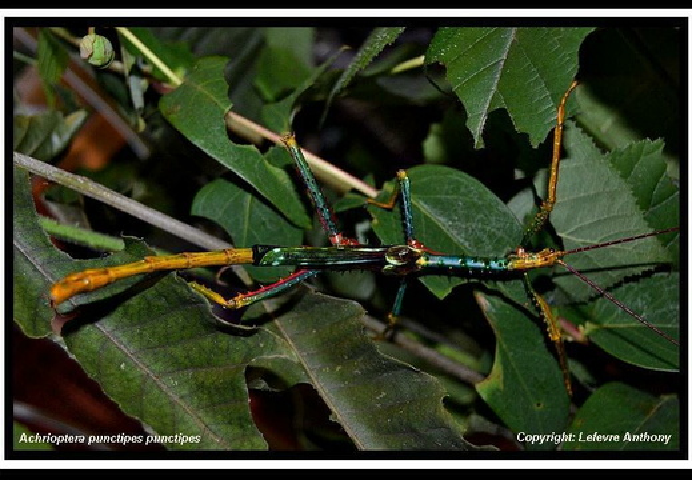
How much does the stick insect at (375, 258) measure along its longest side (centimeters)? 15.2 cm
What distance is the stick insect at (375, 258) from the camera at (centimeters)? 26.0 cm
